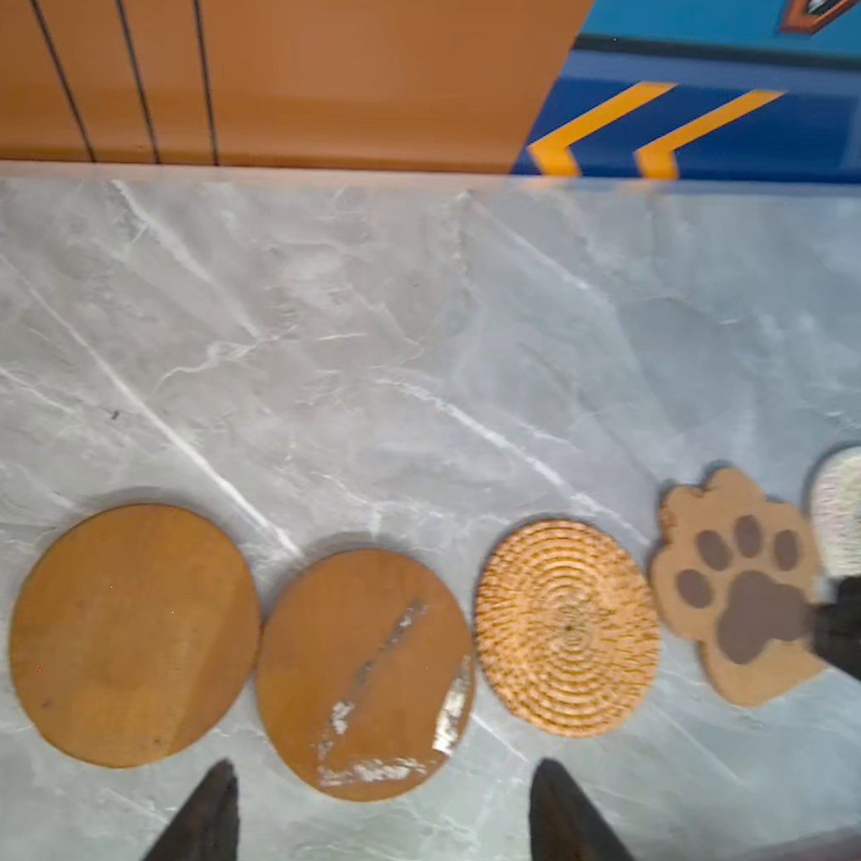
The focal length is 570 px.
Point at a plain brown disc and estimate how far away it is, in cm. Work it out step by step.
Pixel: (134, 631)
Endpoints: (65, 534), (202, 734)
Size in pixels = sqrt((202 - 65)^2 + (734 - 534)^2) = 242 px
Real size ≈ 10.8 cm
Depth = focal length * real size / size in pixels = 570 * 10.8 / 242 = 25.4 cm
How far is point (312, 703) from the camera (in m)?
0.268
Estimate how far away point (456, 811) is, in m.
0.278
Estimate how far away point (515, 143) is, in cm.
38.2
